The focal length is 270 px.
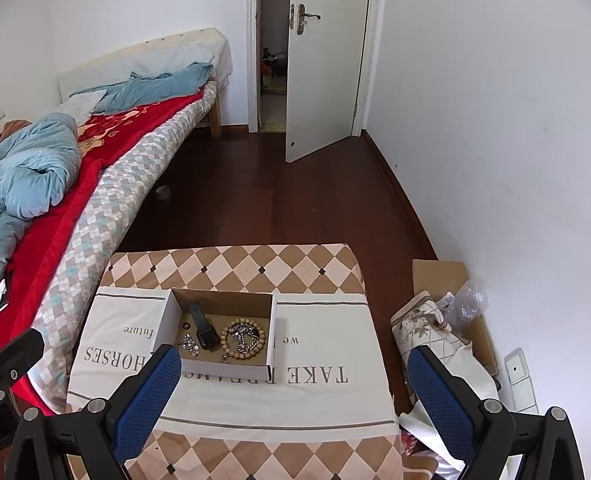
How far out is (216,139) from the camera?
6.848 ft

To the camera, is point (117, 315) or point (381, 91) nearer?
point (117, 315)

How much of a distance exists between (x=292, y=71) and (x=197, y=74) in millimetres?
688

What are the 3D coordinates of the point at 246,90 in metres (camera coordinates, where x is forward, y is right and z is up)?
(1.935, -0.387, 1.210)

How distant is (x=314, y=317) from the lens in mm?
476

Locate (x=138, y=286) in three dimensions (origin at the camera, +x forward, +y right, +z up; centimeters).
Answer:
(50.3, -33.3, -9.0)

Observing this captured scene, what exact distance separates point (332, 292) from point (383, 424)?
0.264 m

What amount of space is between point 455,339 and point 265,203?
3.691 feet

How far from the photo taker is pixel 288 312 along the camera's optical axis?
0.480m

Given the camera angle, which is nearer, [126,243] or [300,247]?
[300,247]

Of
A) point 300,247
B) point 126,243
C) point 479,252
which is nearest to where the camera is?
point 300,247

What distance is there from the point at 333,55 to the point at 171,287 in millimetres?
1752

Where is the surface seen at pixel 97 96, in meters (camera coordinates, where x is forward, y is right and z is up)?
(1.496, -1.530, 1.182)

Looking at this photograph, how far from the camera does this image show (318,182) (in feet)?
5.404

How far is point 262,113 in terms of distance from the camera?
2.569 metres

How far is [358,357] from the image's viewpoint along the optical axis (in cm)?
42.2

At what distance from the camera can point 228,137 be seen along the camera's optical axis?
212.5cm

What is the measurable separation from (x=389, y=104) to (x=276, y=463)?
6.338ft

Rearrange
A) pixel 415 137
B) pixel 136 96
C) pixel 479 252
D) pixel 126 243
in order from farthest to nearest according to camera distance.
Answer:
1. pixel 136 96
2. pixel 415 137
3. pixel 126 243
4. pixel 479 252

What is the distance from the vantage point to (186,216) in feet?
4.512

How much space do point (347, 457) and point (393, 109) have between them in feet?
5.981

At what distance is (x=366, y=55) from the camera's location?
67.30 inches

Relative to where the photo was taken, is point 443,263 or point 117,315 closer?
point 117,315
